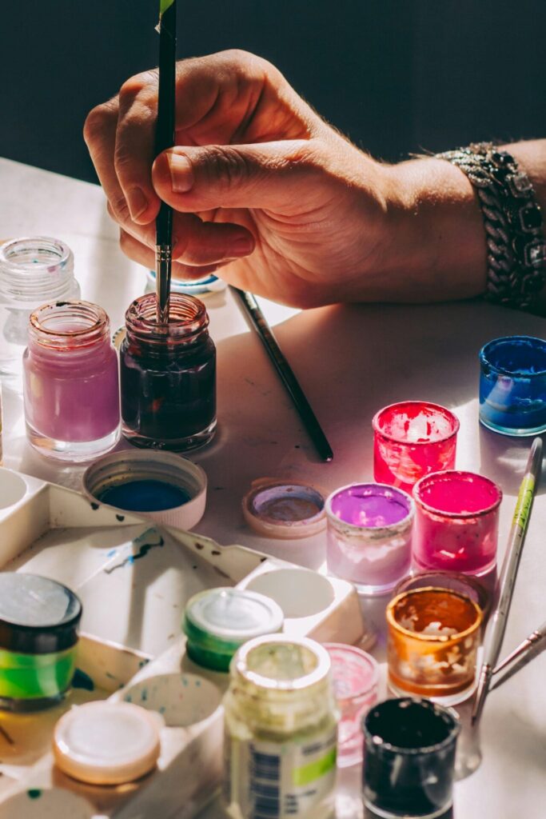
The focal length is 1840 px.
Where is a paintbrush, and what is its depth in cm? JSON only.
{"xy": [284, 373], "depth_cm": 77.9}
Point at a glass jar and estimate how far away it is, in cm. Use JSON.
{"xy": [70, 381], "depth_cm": 70.8}
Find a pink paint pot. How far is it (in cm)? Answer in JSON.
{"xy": [352, 697], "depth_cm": 58.2}
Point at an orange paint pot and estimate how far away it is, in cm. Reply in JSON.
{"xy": [433, 644], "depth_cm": 59.5}
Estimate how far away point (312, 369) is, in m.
0.795
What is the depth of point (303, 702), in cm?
53.7
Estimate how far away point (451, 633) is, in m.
0.614
